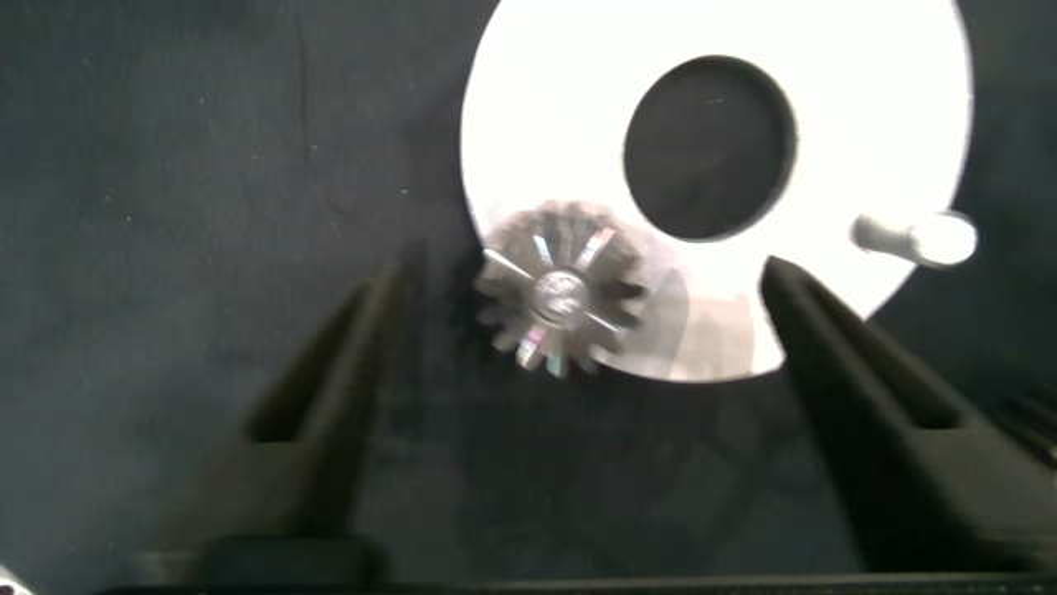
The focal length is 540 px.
How wide must the gripper open to fit around the gear in centimeters? A rough figure will do.

The gear: about 4 cm.

What's the camera depth reading for the gear in centimeters? A rough figure will do.

That's 13 cm.

How far is it from the white disc at x=864, y=60 over to the gear at x=564, y=257 in centimeters? A rough figure will do.

9 cm

